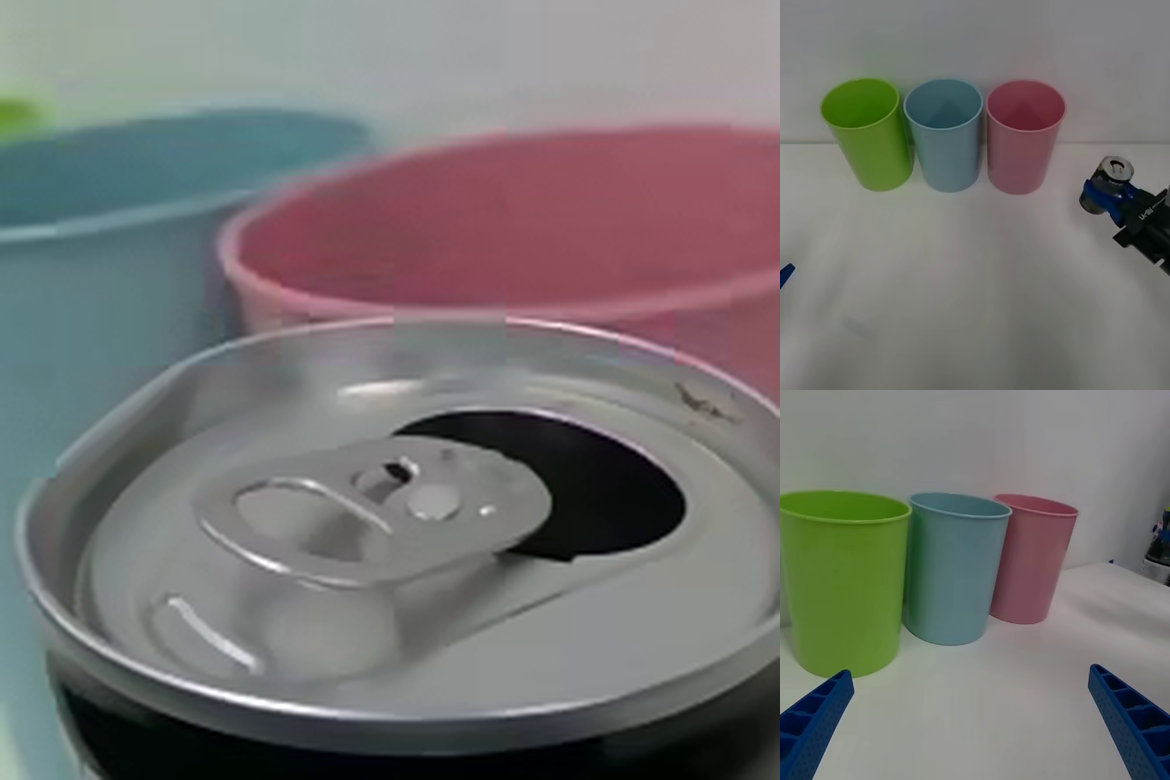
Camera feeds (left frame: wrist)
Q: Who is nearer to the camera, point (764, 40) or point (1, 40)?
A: Point (764, 40).
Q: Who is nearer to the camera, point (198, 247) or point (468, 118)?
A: Point (198, 247).
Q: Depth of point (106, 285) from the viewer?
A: 37.2 centimetres.
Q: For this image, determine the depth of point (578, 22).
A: 43.1 centimetres.
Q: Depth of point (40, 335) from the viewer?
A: 37.9 centimetres.
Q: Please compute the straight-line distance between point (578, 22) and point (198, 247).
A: 14.7 centimetres.
